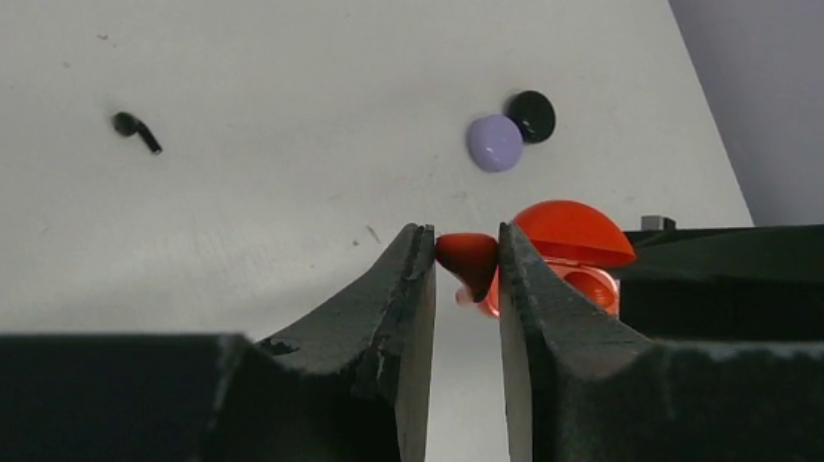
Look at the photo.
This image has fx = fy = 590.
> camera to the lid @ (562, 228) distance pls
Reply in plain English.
The camera is 18.3 cm from the lid @ (562, 228).
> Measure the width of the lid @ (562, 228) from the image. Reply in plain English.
Maybe 1.8 cm.
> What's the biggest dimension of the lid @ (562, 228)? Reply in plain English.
Roughly 3.8 cm at its longest.
